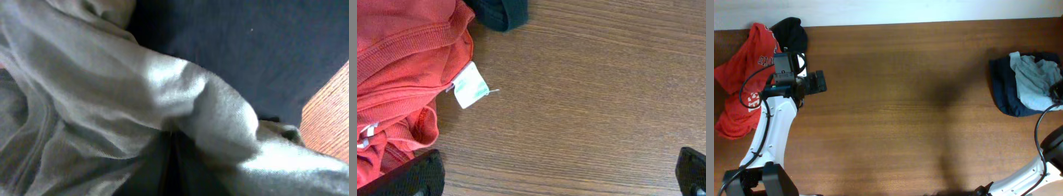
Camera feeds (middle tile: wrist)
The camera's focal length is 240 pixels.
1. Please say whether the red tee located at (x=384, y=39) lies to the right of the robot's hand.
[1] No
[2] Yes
[1] No
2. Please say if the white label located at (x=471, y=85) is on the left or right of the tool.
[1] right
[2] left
[2] left
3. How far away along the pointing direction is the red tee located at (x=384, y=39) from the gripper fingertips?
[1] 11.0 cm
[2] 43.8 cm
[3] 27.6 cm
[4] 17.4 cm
[1] 11.0 cm
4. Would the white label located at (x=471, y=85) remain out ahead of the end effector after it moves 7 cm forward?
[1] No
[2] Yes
[2] Yes
